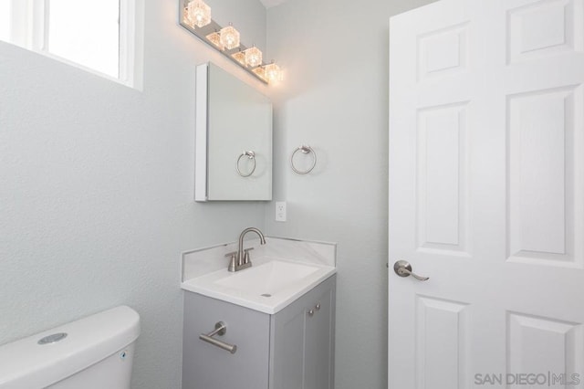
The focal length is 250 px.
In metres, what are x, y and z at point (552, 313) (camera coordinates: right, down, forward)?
(0.88, 0.40, 0.86)

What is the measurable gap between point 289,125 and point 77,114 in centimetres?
104

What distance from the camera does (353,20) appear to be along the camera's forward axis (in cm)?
141

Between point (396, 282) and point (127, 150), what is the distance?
1.19 metres

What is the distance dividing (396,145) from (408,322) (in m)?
0.76

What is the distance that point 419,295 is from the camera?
1.06m

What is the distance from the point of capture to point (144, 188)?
97cm

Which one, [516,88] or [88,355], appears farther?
[516,88]

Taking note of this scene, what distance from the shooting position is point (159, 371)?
1.02 m

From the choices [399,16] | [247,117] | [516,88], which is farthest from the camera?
[247,117]

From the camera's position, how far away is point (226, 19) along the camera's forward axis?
4.50 feet

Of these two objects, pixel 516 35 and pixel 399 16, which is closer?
pixel 516 35

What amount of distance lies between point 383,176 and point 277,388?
1031mm

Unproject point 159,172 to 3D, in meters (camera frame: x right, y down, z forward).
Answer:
(-0.53, -0.09, 1.02)

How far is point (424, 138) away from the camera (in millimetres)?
1062

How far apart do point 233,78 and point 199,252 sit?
89cm

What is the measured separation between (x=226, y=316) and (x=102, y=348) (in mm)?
410

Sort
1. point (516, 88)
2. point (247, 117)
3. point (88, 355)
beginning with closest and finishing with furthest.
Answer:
point (88, 355)
point (516, 88)
point (247, 117)

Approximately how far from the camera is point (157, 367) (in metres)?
1.02

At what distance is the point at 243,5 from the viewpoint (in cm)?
148

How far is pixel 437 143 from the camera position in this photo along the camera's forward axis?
3.39ft

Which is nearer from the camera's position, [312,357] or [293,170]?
[312,357]

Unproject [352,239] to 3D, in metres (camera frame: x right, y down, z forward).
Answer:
(0.33, 0.25, 1.39)
